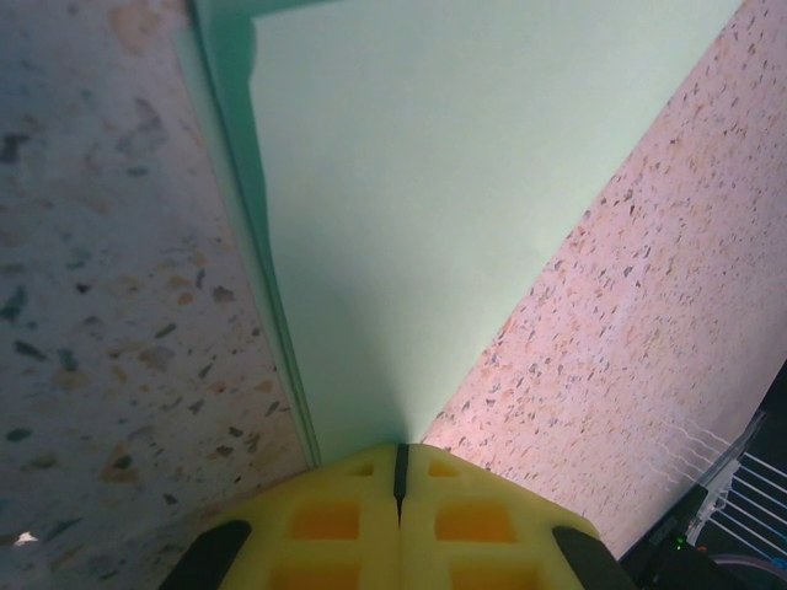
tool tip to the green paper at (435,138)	62 mm
